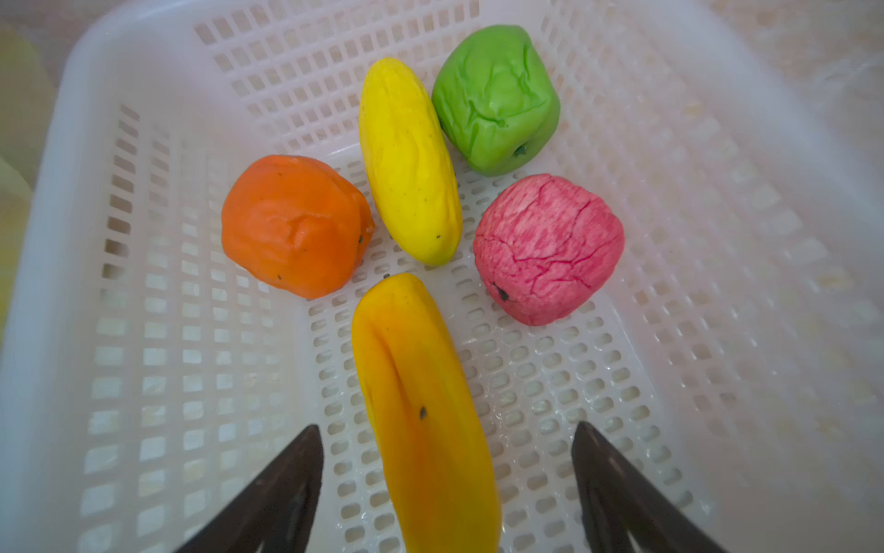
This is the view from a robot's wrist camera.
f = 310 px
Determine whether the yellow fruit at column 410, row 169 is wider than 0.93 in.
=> yes
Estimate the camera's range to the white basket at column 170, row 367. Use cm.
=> about 12.5 cm
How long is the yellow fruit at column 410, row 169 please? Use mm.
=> about 121 mm
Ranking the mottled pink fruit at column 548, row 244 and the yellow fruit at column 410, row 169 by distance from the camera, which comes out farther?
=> the yellow fruit
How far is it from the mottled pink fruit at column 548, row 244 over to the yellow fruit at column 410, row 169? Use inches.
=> about 3.2 in
